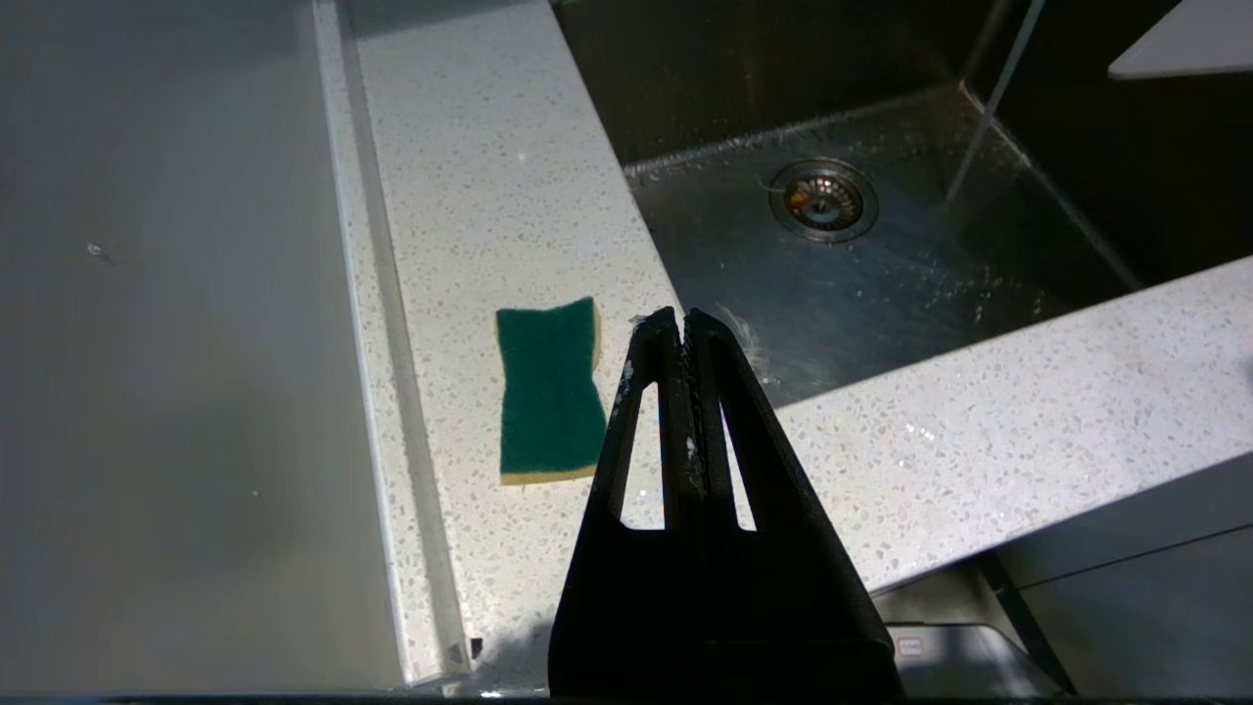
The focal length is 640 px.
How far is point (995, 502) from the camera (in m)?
0.317
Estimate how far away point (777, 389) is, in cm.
59.0
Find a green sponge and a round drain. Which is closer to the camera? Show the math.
Green sponge: pixel (550, 339), depth ≈ 35.6 cm
Round drain: pixel (824, 202), depth ≈ 70.3 cm
Comparison: 35.6 < 70.3
Answer: green sponge
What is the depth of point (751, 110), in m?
0.702
